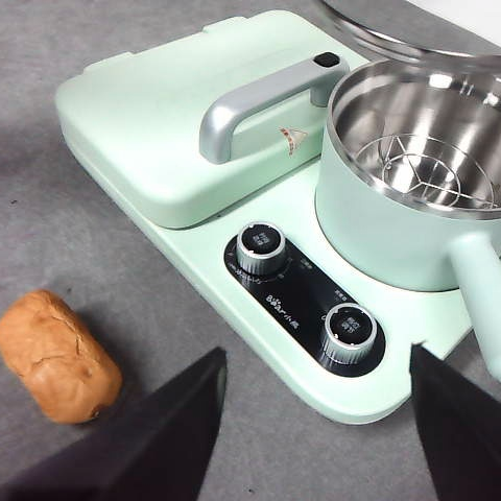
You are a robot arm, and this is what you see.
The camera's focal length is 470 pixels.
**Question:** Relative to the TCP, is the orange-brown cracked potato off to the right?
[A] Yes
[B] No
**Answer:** [B] No

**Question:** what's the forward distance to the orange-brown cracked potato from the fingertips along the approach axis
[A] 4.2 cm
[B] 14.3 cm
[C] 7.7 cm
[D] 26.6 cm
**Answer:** [B] 14.3 cm

